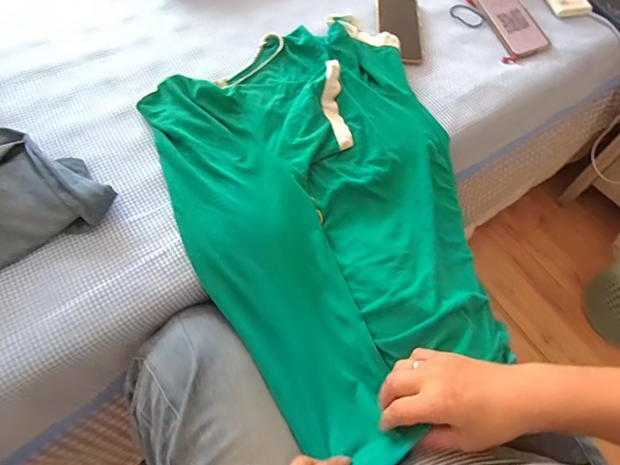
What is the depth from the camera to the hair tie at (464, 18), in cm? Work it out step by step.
Edges: (451, 6), (483, 25)
True size parallel to the image plane ≈ 6.8 cm
Apparent size = √((483 - 451)² + (25 - 6)²) = 37 px
Focal length ≈ 400 px
Distance = focal length × true size / apparent size = 400 × 6.8 / 37 = 73.5 cm
